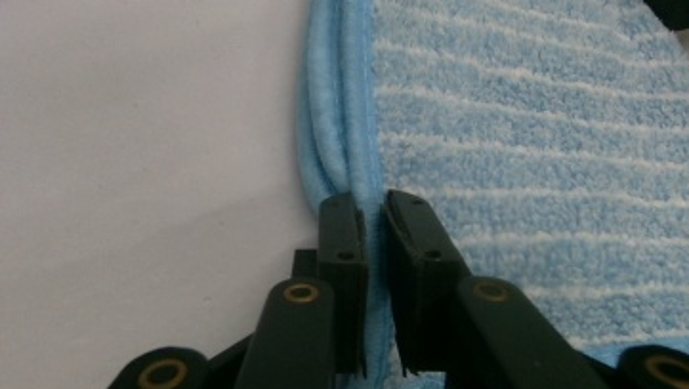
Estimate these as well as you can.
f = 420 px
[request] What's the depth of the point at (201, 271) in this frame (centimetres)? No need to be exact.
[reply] 11 cm from the camera.
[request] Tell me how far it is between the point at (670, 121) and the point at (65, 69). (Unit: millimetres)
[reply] Roughly 209 mm in a straight line.
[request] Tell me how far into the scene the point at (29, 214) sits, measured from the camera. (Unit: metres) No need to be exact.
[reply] It's about 0.10 m away.
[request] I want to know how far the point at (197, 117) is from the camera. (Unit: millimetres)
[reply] The camera is 120 mm from the point at (197, 117).
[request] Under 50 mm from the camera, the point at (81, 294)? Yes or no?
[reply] No
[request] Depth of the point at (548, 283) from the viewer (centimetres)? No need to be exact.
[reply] The depth is 11 cm.
